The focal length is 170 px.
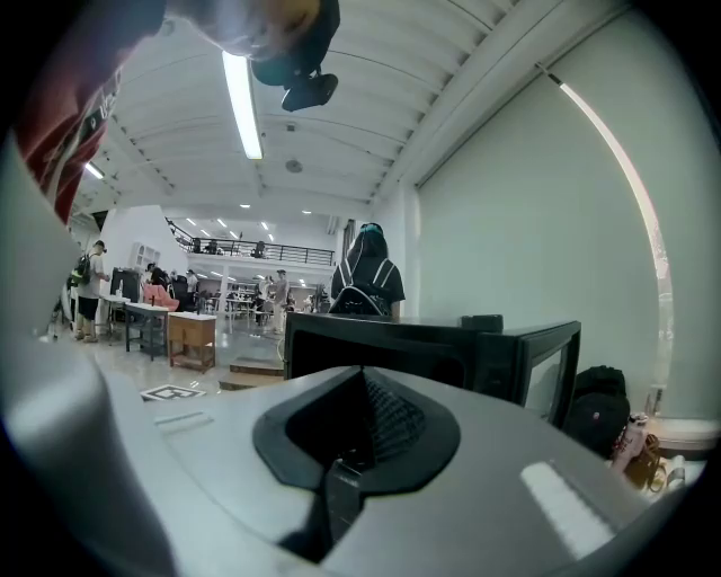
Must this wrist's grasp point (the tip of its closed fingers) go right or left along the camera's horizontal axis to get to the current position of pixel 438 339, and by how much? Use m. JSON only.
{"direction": "right", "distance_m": 0.093}

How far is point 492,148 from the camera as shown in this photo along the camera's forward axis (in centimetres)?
88.0

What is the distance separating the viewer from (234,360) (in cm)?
194.0

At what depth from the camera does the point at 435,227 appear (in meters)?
1.578

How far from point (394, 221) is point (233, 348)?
339.3cm

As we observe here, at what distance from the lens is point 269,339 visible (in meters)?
3.173

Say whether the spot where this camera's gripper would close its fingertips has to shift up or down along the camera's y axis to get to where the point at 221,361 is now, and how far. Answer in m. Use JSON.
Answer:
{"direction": "down", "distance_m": 1.126}

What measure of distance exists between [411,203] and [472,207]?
848 mm

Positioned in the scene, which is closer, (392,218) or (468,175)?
(468,175)

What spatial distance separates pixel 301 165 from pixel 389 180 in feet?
3.842

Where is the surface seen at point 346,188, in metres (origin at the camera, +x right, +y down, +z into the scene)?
(-0.254, -1.559, 2.534)

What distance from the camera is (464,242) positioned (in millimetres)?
1222

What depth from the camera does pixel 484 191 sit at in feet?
3.331

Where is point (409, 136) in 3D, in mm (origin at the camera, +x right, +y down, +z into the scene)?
(530, -1652, 1503)

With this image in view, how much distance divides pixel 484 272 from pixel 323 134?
211.5cm

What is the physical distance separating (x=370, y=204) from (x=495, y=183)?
2270 mm

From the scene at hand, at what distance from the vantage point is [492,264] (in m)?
0.978

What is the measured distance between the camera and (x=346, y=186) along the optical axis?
8.125 feet

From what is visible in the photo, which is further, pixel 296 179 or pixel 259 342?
pixel 259 342

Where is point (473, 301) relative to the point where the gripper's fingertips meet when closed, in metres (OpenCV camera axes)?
(0.824, 0.070, 1.002)

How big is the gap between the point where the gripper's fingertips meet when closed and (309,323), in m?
0.226

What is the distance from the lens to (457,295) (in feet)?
4.124

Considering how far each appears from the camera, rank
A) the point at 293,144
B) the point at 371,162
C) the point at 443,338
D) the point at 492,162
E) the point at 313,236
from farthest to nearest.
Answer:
1. the point at 313,236
2. the point at 371,162
3. the point at 293,144
4. the point at 492,162
5. the point at 443,338

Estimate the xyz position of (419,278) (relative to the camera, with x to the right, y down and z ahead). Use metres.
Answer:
(0.609, -0.062, 1.741)

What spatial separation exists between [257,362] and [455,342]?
2.642 meters

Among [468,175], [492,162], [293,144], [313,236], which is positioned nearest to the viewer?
[492,162]

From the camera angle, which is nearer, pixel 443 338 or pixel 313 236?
pixel 443 338
